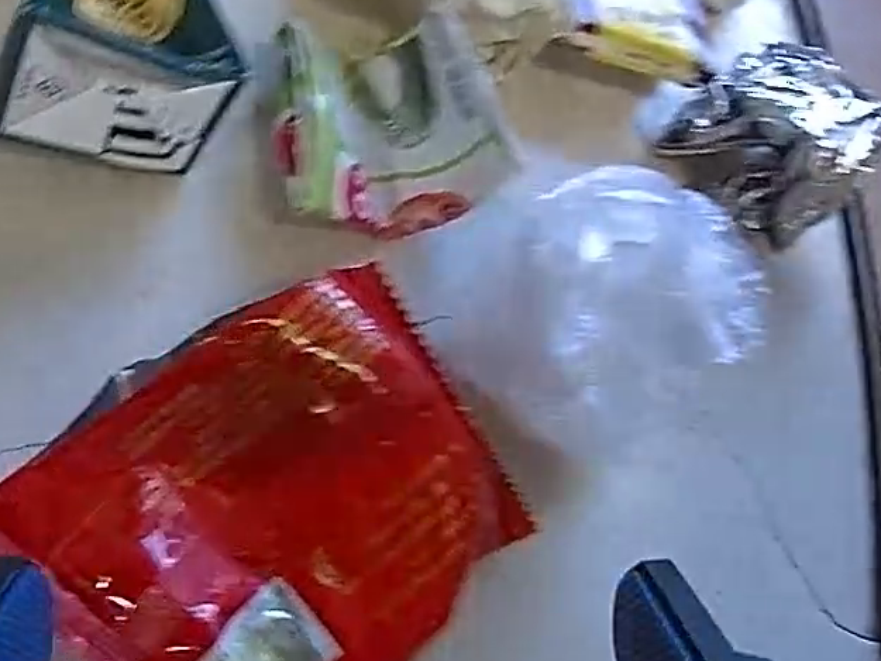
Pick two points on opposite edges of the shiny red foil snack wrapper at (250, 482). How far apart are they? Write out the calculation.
Real size ~ 7.6 cm
Edge pixels: (134, 374), (425, 646)
Size in the image = sqrt((425 - 134)**2 + (646 - 374)**2) = 398 px
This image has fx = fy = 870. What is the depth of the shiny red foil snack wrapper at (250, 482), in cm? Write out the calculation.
Depth = focal length * real size / size in the image = 870 * 7.6 / 398 = 16.6 cm
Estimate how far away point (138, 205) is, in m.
0.20
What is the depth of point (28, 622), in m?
0.11
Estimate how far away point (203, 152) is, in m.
0.21
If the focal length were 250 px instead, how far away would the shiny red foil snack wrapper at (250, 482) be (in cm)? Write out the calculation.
Depth = focal length * real size / size in the image = 250 * 7.6 / 398 = 4.8 cm
